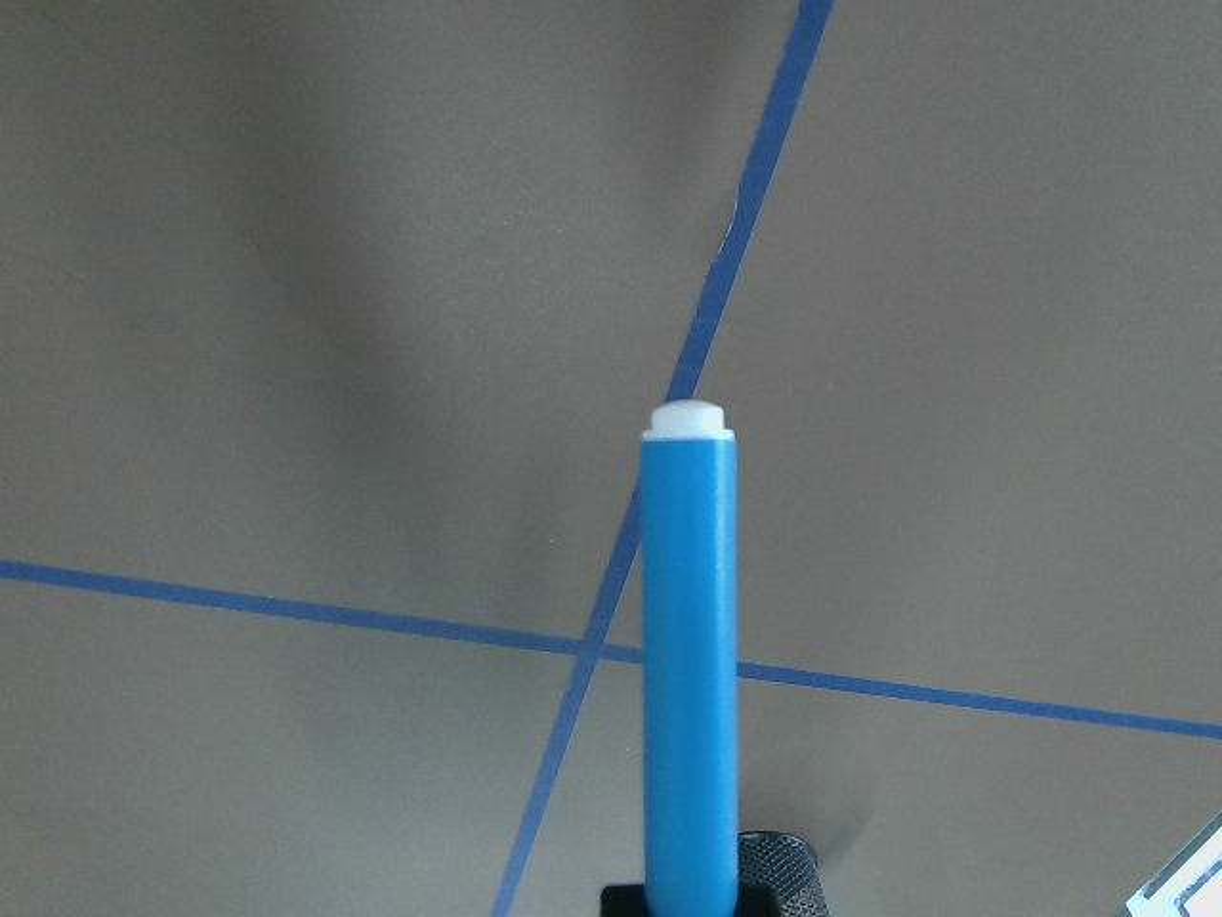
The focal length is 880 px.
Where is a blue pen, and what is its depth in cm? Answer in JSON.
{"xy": [690, 453], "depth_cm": 13.1}
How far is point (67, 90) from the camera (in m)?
0.263
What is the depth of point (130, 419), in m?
0.325
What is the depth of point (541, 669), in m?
0.412
